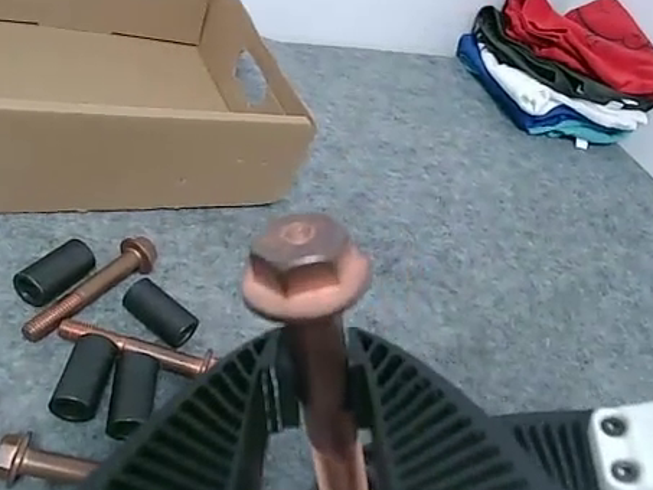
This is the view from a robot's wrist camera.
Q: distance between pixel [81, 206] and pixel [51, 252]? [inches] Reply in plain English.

The distance separating pixel [81, 206] and pixel [51, 252] is roughly 1.7 inches.

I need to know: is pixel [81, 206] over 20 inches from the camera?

No.

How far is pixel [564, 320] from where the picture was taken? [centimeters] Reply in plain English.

Seen from the camera, pixel [564, 320] lies at a depth of 45.4 centimeters.

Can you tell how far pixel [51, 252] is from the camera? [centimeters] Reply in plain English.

Pixel [51, 252] appears at a camera distance of 31.6 centimeters.

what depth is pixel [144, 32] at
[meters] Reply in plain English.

Pixel [144, 32] appears at a camera distance of 0.488 meters.

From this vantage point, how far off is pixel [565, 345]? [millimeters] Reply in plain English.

From the viewpoint of this photo, pixel [565, 345] is 435 millimeters away.

